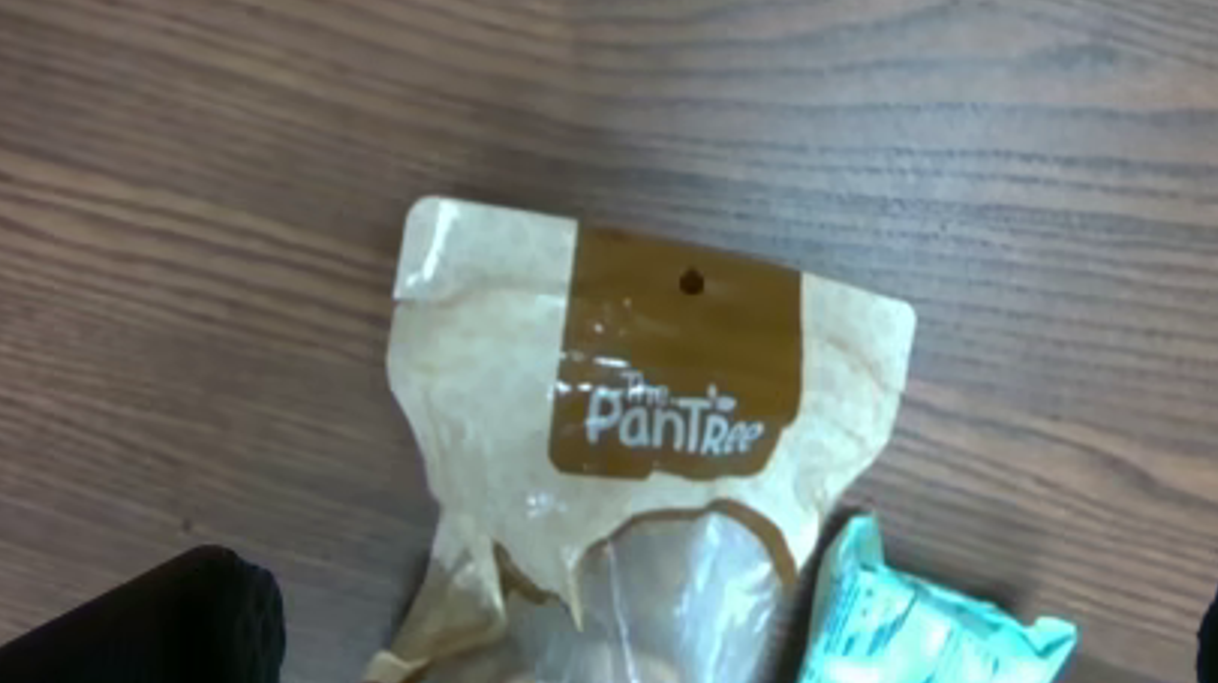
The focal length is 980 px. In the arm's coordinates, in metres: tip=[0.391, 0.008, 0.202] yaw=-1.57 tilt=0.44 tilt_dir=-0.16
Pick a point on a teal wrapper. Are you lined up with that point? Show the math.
Teal wrapper: pixel (924, 666)
Spot straight below the gripper: (680, 379)
Gap right in the picture ≈ 0.070 m
Gap up in the picture ≈ -0.084 m
Picture right, in the arm's axes = (cos(yaw), sin(yaw)) = (cos(-1.57), sin(-1.57)) = (0.001, -1.000)
Picture up, in the arm's axes = (-sin(yaw), cos(yaw)) = (1.000, 0.001)
Move = gap right × picture right + gap up × picture up = 0.070 × (0.001, -1.000) + (-0.084) × (1.000, 0.001) = (-0.084, -0.070) m
Goal = tip + move = (0.391, 0.008) + (-0.084, -0.070) = (0.307, -0.062) m
Length of the move = √((-0.084)² + (-0.070)²) = 0.109 m
Lined up (within 0.02 m)? 0.109 ≥ 0.02, so no
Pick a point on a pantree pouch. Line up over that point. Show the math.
Pantree pouch: pixel (645, 380)
Spot straight below the gripper: (680, 379)
Gap right in the picture ≈ -0.009 m
Gap up in the picture ≈ 0.000 m
Picture right, in the arm's axes = (cos(yaw), sin(yaw)) = (cos(-1.57), sin(-1.57)) = (0.001, -1.000)
Picture up, in the arm's axes = (-sin(yaw), cos(yaw)) = (1.000, 0.001)
Move = gap right × picture right + gap up × picture up = -0.009 × (0.001, -1.000) + 0.000 × (1.000, 0.001) = (0.000, 0.009) m
Goal = tip + move = (0.391, 0.008) + (0.000, 0.009) = (0.391, 0.017) m
Length of the move = √(0.000² + 0.009²) = 0.009 m
Lined up already (within 0.02 m)? 0.009 < 0.02, so yes
